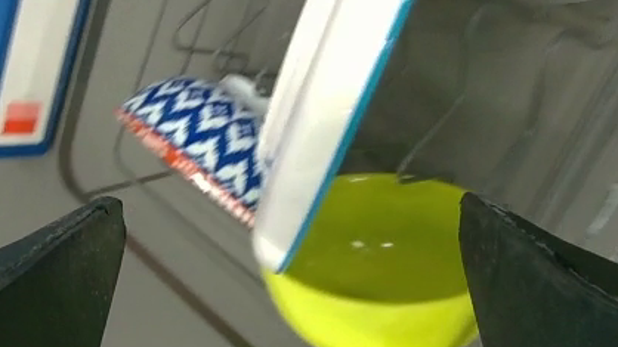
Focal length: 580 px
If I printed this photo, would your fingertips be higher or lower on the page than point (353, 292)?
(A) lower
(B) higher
B
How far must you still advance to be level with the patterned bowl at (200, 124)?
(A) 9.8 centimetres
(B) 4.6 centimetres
A
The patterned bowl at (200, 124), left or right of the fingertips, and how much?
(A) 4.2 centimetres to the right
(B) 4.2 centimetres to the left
B
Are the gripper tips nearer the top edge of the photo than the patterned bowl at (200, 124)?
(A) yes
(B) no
B
